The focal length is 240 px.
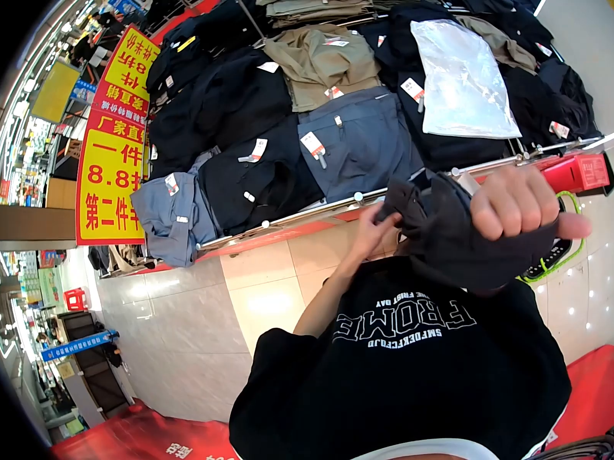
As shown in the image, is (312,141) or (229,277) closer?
(312,141)

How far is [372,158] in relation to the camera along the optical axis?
2.250ft

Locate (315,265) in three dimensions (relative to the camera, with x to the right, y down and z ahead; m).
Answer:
(0.054, 0.241, 1.600)

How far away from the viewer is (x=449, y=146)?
55.9cm

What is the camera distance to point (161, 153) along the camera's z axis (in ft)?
2.891

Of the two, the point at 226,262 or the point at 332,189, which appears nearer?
the point at 332,189

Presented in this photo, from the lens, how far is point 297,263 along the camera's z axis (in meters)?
1.543

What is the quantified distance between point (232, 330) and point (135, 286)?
1.392 m

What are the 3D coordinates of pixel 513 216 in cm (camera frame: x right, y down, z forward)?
(14.3, -1.0, 11.8)

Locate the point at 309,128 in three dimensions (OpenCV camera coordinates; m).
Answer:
(0.000, -0.339, 0.738)

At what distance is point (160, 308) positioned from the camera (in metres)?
1.941

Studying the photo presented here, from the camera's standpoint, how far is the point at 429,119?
21.90 inches

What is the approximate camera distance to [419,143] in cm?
63.4

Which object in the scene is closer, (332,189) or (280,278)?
(332,189)

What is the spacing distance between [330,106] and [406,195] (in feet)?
1.779

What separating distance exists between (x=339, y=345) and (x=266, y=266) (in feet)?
4.322

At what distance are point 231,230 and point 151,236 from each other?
0.376 meters

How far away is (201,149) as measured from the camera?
81.9cm

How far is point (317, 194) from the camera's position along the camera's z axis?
777 millimetres

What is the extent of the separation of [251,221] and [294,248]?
856mm

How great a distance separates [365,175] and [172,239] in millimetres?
730
